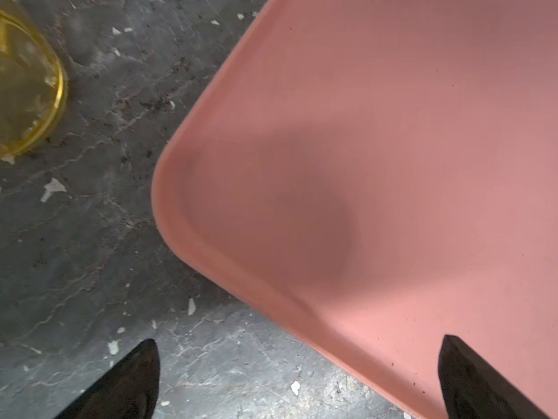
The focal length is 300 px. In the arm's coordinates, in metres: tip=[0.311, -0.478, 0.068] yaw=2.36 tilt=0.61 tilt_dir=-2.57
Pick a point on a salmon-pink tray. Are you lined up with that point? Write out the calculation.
Salmon-pink tray: pixel (445, 155)
Going straight down, the gripper lands at: (282, 318)
Offset right in the image ≈ 0.091 m
Offset up in the image ≈ 0.076 m
Image right, in the arm's axes = (cos(yaw), sin(yaw)) = (cos(2.36), sin(2.36)) = (-0.710, 0.704)
Image up, in the arm's axes = (-sin(yaw), cos(yaw)) = (-0.704, -0.710)
Move = offset right × image right + offset up × image up = 0.091 × (-0.710, 0.704) + 0.076 × (-0.704, -0.710) = (-0.118, 0.010) m
Target = tip + move = (0.311, -0.478) + (-0.118, 0.010) = (0.193, -0.468) m
Distance to move = √((-0.118)² + 0.010²) = 0.118 m
Lined up (within 0.02 m)? 0.118 ≥ 0.02, so no
